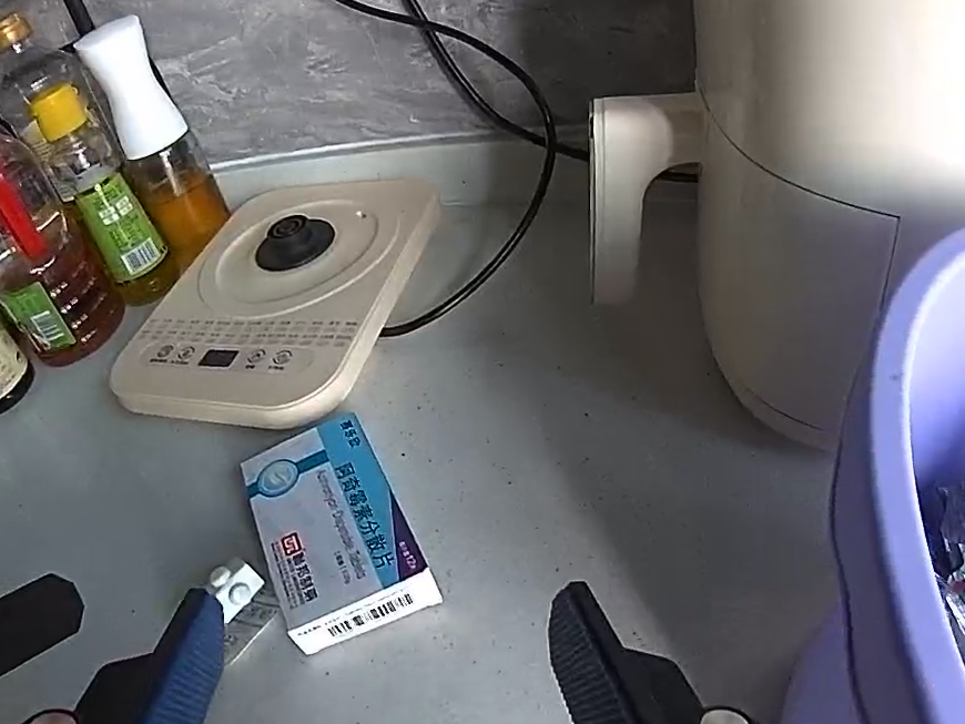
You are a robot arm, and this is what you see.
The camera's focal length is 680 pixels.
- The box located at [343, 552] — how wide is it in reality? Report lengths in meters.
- I'd estimate 0.063 m.
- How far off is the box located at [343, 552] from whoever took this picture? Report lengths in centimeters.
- 28.5 cm, roughly.
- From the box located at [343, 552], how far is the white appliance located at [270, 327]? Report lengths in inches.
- About 6.6 in, straight-line.
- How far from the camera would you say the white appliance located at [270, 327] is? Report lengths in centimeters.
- About 40.0 cm.
